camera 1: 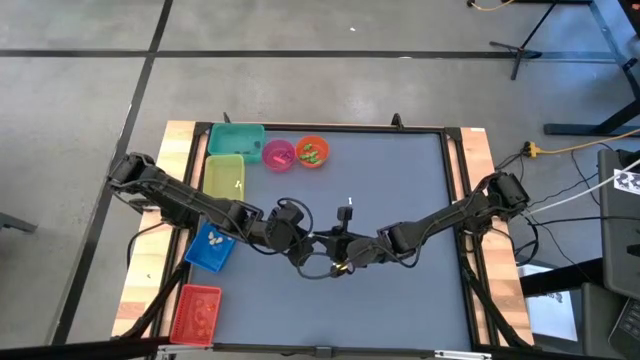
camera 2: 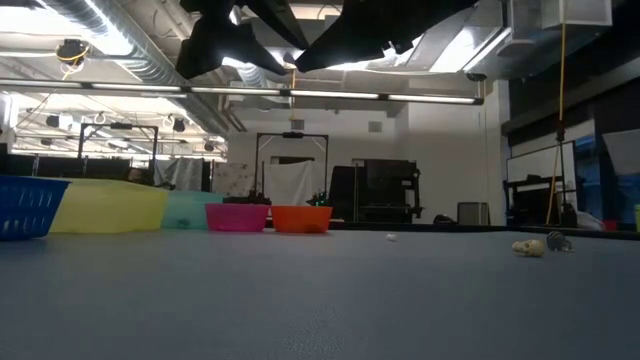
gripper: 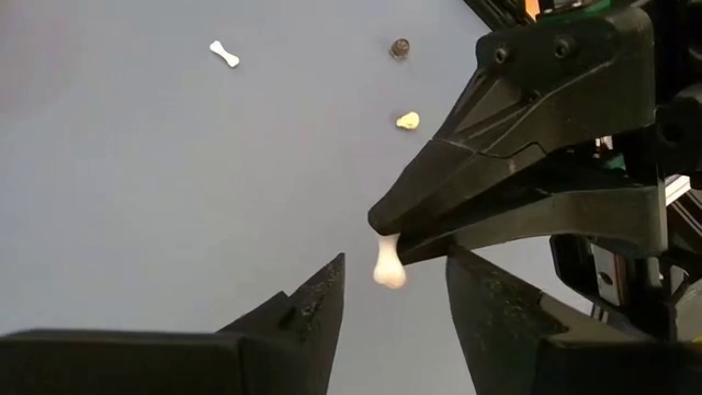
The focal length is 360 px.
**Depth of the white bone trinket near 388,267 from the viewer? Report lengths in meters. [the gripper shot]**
Approximately 0.101 m

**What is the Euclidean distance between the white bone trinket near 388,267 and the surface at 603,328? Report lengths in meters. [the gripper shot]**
Approximately 0.052 m

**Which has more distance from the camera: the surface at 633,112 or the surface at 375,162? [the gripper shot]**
The surface at 375,162

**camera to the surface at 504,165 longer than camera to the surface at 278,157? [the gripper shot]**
No

